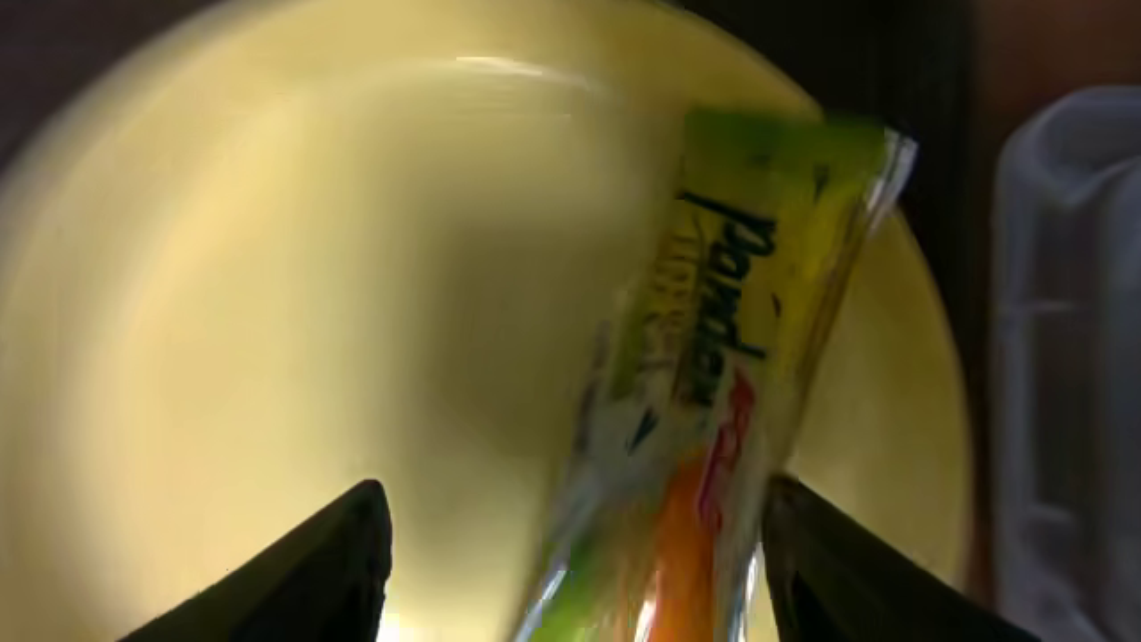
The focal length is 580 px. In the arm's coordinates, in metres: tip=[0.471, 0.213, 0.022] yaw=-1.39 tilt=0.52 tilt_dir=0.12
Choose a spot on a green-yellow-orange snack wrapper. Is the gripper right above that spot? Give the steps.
Green-yellow-orange snack wrapper: at (715, 357)
Where the gripper would land: (562, 513)
Gap right in the picture: about 0.027 m
Gap up in the picture: about 0.029 m
Picture right, in the arm's axes = (cos(yaw), sin(yaw)) = (cos(-1.39), sin(-1.39)) = (0.180, -0.984)
Picture up, in the arm's axes = (-sin(yaw), cos(yaw)) = (0.984, 0.180)
Move = gap right * picture right + gap up * picture up = 0.027 * (0.180, -0.984) + 0.029 * (0.984, 0.180) = (0.033, -0.021) m
Goal = tip + move = (0.471, 0.213) + (0.033, -0.021) = (0.504, 0.192) m
Length of the move = sqrt(0.033^2 + (-0.021)^2) = 0.039 m
Lined up (within 0.02 m)? 0.039 >= 0.02, so no
